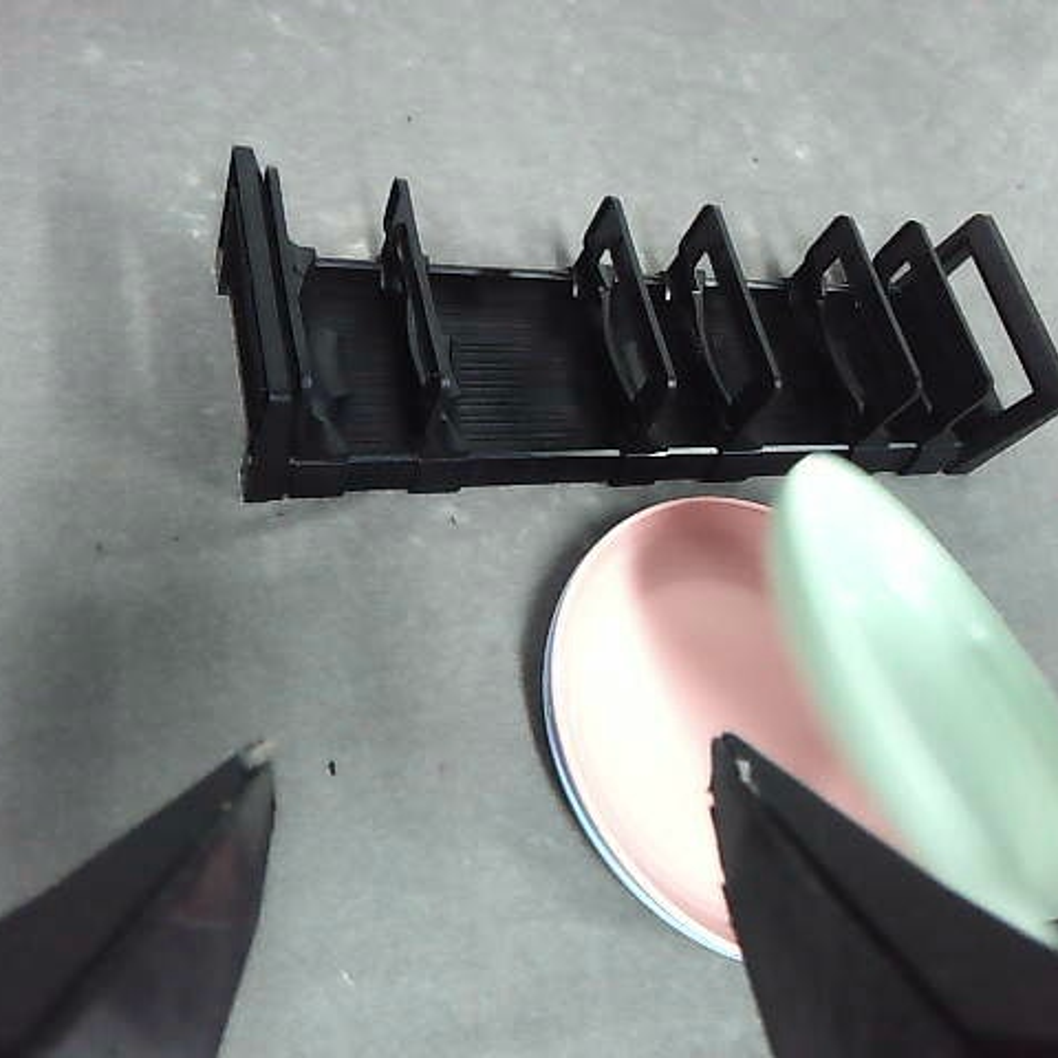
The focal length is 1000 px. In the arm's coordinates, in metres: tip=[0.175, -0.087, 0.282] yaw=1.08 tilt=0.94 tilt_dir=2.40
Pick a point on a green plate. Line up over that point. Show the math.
Green plate: at (951, 726)
Where the gripper would land: (258, 1001)
Offset right in the image ≈ 0.232 m
Offset up in the image ≈ 0.089 m
Image right, in the arm's axes = (cos(yaw), sin(yaw)) = (cos(1.08), sin(1.08)) = (0.471, 0.882)
Image up, in the arm's axes = (-sin(yaw), cos(yaw)) = (-0.882, 0.471)
Move = offset right * image right + offset up * image up = 0.232 * (0.471, 0.882) + 0.089 * (-0.882, 0.471) = (0.031, 0.247) m
New position = tip + move = (0.175, -0.087) + (0.031, 0.247) = (0.206, 0.160) m
Distance to move = sqrt(0.031^2 + 0.247^2) = 0.249 m
Lined up before moving (within 0.02 m)? 0.249 >= 0.02, so no
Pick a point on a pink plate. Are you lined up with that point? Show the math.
Pink plate: at (666, 655)
Where the gripper would land: (258, 1001)
Offset right in the image ≈ 0.161 m
Offset up in the image ≈ 0.140 m
Image right, in the arm's axes = (cos(yaw), sin(yaw)) = (cos(1.08), sin(1.08)) = (0.471, 0.882)
Image up, in the arm's axes = (-sin(yaw), cos(yaw)) = (-0.882, 0.471)
Move = offset right * image right + offset up * image up = 0.161 * (0.471, 0.882) + 0.140 * (-0.882, 0.471) = (-0.048, 0.208) m
New position = tip + move = (0.175, -0.087) + (-0.048, 0.208) = (0.127, 0.121) m
Distance to move = sqrt((-0.048)^2 + 0.208^2) = 0.213 m
Lined up (within 0.02 m)? 0.213 >= 0.02, so no
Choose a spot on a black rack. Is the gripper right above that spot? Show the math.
Black rack: at (397, 373)
Where the gripper would land: (258, 1001)
Offset right in the image ≈ 0.031 m
Offset up in the image ≈ 0.262 m
Image right, in the arm's axes = (cos(yaw), sin(yaw)) = (cos(1.08), sin(1.08)) = (0.471, 0.882)
Image up, in the arm's axes = (-sin(yaw), cos(yaw)) = (-0.882, 0.471)
Move = offset right * image right + offset up * image up = 0.031 * (0.471, 0.882) + 0.262 * (-0.882, 0.471) = (-0.216, 0.151) m
New position = tip + move = (0.175, -0.087) + (-0.216, 0.151) = (-0.041, 0.064) m
Distance to move = sqrt((-0.216)^2 + 0.151^2) = 0.264 m
Lined up (within 0.02 m)? 0.264 >= 0.02, so no
